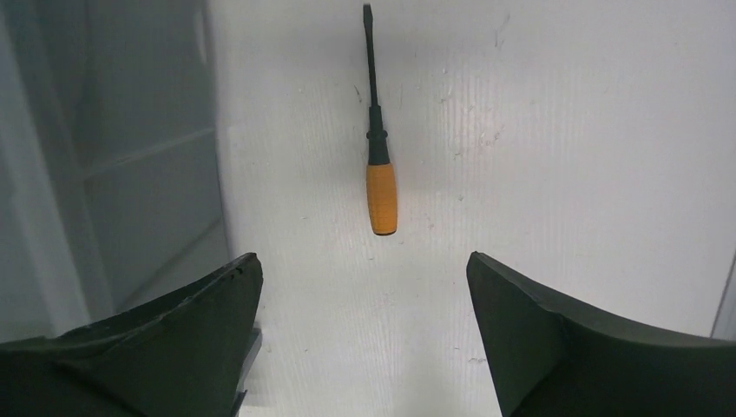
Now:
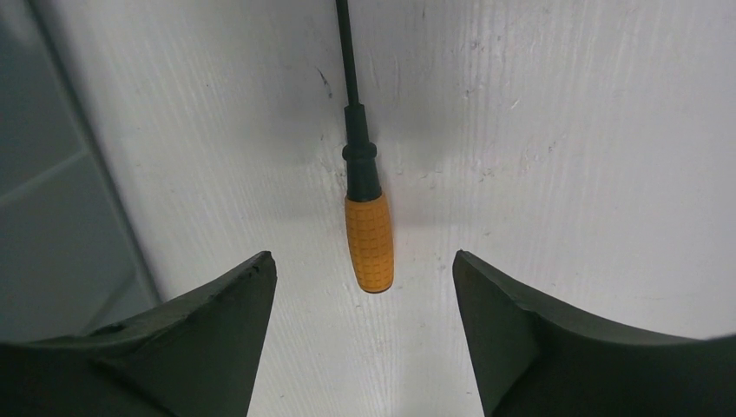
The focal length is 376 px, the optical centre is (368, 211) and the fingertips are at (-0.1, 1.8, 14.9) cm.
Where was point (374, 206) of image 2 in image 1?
[385, 168]
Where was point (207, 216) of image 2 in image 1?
[272, 181]
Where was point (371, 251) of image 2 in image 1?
[382, 200]
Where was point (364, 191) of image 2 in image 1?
[379, 158]
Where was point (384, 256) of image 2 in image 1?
[391, 205]
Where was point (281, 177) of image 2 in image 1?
[326, 154]
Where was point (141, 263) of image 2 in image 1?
[222, 216]
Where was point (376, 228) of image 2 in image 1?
[386, 183]
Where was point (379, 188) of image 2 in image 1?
[388, 158]
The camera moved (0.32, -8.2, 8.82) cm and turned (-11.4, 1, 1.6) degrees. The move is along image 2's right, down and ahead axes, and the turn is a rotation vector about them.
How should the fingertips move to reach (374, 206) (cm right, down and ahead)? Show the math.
Match in image 1: (385, 168)
Lens distortion: small
Without the rotation = (385, 168) rotated by (11.4, -1, -1.6) degrees = (377, 89)
Shift in y = 89 - 206 = -117 px
Pixels from centre = 89 - 211 = -122 px
Depth = (focal length * move down - pixels from centre * move ahead) / shift = (376 * (-8.2) - (-122) * 8.82) / (-117) = (-3083.2 - (-1076.04)) / (-117) = -2007.16 / (-117) = 17.2 cm
Right of the camera = (x - centre x) * depth / focal length = (374 - 368) * 17.2 / 376 = 0.3 cm
Down from the camera = (y - centre y) * depth / focal length = (206 - 211) * 17.2 / 376 = -0.2 cm
Offset = (right, down, depth) - fingertips = (0.3, -0.2, 17.2) - (-0.1, 1.8, 14.9) = (0.4, -2.0, 2.3) cm
Between the fingers? no
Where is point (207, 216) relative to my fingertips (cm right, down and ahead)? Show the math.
Match in image 1: (272, 181)
Lens distortion: small
Without the rotation = (272, 181) rotated by (11.4, -1, -1.6) degrees = (259, 106)
Shift in y = 106 - 216 = -110 px
Pixels from centre = 106 - 211 = -105 px
Depth = (focal length * move down - pixels from centre * move ahead) / shift = (376 * (-8.2) - (-105) * 8.82) / (-110) = (-3083.2 - (-926.1)) / (-110) = -2157.1 / (-110) = 19.6 cm
Right of the camera = (x - centre x) * depth / focal length = (207 - 368) * 19.6 / 376 = -8.4 cm
Down from the camera = (y - centre y) * depth / focal length = (216 - 211) * 19.6 / 376 = 0.3 cm
Offset = (right, down, depth) - fingertips = (-8.4, 0.3, 19.6) - (-0.1, 1.8, 14.9) = (-8.3, -1.5, 4.7) cm
Between the fingers? no
